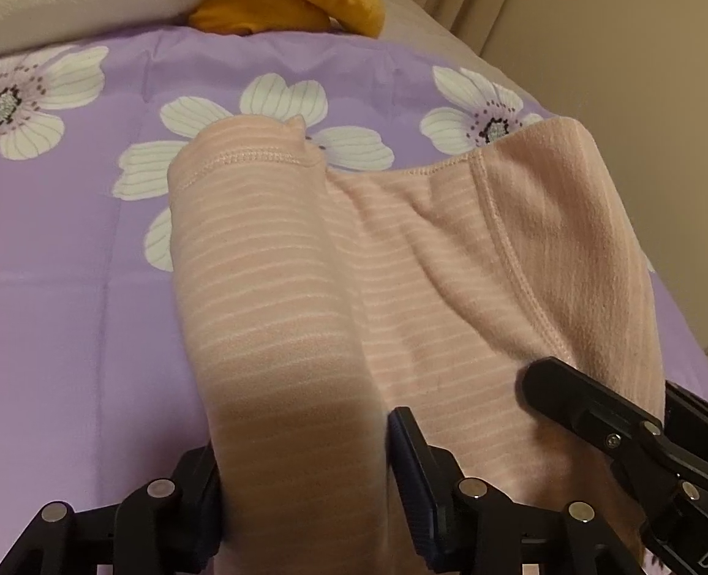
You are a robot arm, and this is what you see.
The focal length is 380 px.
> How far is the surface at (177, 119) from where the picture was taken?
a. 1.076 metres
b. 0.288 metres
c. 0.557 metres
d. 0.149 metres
b
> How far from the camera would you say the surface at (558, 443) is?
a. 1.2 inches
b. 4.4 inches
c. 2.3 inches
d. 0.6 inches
b
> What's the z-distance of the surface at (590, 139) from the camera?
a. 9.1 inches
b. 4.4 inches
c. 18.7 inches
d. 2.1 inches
b
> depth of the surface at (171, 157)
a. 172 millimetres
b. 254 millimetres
b
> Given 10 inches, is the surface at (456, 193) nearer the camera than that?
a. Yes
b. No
a
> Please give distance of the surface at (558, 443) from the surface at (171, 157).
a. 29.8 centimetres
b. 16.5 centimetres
a
